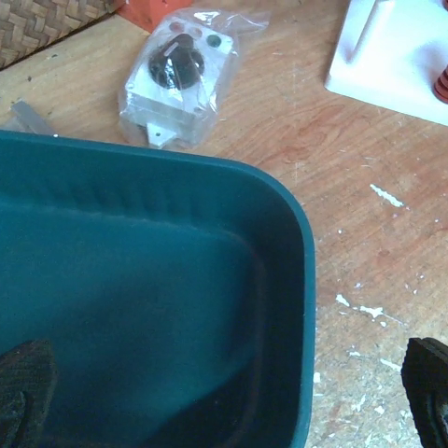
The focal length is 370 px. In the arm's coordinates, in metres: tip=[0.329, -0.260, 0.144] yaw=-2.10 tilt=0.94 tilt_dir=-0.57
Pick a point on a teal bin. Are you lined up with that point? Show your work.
Teal bin: at (106, 281)
Where the gripper would land, going straight down: (217, 391)
Offset right in the image ≈ -0.070 m
Offset up in the image ≈ 0.062 m
Image right, in the arm's axes = (cos(yaw), sin(yaw)) = (cos(-2.10), sin(-2.10)) = (-0.505, -0.863)
Image up, in the arm's axes = (-sin(yaw), cos(yaw)) = (0.863, -0.505)
Move = offset right × image right + offset up × image up = -0.070 × (-0.505, -0.863) + 0.062 × (0.863, -0.505) = (0.089, 0.029) m
New position = tip + move = (0.329, -0.260) + (0.089, 0.029) = (0.418, -0.231) m
Length of the move = √(0.089² + 0.029²) = 0.094 m
Lined up (within 0.02 m)? 0.094 ≥ 0.02, so no
